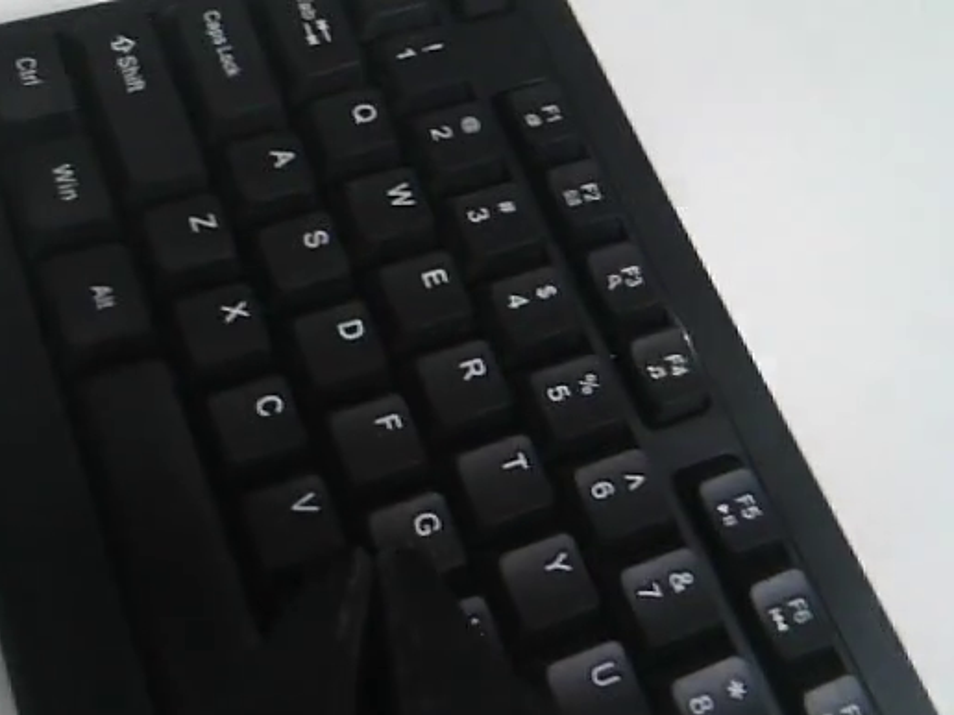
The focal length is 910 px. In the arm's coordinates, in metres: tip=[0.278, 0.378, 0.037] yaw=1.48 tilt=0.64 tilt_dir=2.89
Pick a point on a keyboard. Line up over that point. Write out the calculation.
Keyboard: pixel (298, 278)
Where the gripper would land: (344, 662)
Offset right in the image ≈ -0.009 m
Offset up in the image ≈ 0.068 m
Image right, in the arm's axes = (cos(yaw), sin(yaw)) = (cos(1.48), sin(1.48)) = (0.091, 0.996)
Image up, in the arm's axes = (-sin(yaw), cos(yaw)) = (-0.996, 0.091)
Move = offset right × image right + offset up × image up = -0.009 × (0.091, 0.996) + 0.068 × (-0.996, 0.091) = (-0.069, -0.003) m
Target = tip + move = (0.278, 0.378) + (-0.069, -0.003) = (0.209, 0.375) m
Length of the move = √((-0.069)² + (-0.003)²) = 0.069 m
Lined up already (within 0.02 m)? 0.069 ≥ 0.02, so no
